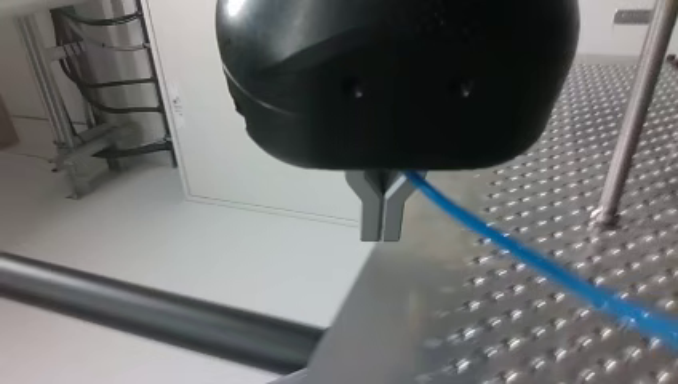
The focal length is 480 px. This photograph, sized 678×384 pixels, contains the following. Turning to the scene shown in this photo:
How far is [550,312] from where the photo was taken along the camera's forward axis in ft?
0.786

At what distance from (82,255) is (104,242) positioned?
0.077 meters

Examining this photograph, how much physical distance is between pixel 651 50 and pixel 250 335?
266 millimetres

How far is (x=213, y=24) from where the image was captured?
1.374 metres

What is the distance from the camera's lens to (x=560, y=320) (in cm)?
23.6

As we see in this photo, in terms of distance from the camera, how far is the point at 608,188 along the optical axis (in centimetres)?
30.1

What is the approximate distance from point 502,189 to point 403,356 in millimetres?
179

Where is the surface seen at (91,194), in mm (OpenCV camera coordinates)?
(-942, -48, 1820)

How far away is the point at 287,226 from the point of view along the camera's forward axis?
5.215 ft

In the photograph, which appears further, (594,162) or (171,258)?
(171,258)

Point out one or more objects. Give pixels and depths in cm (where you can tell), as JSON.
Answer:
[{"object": "cable", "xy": [552, 268]}, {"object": "post", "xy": [635, 112], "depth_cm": 27.5}, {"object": "table", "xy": [518, 336], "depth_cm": 22.6}]

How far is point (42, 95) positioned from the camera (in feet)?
5.331

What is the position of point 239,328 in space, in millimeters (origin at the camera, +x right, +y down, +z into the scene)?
(-60, 69, 276)

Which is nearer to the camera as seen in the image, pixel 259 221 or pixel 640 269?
pixel 640 269

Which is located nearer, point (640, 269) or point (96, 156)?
point (640, 269)

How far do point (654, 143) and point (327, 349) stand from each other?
1.171 feet

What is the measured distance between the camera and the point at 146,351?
44.87 inches

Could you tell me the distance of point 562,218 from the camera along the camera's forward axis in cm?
31.6
